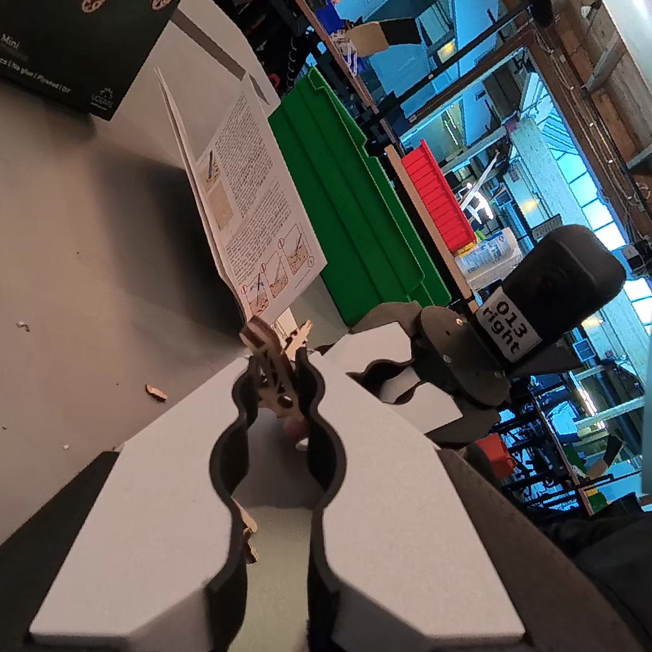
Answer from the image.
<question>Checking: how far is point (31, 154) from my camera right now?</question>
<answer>9.6 inches</answer>
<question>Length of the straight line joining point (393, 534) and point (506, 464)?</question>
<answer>196.1 inches</answer>
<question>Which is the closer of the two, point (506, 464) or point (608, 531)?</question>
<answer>Point (608, 531)</answer>
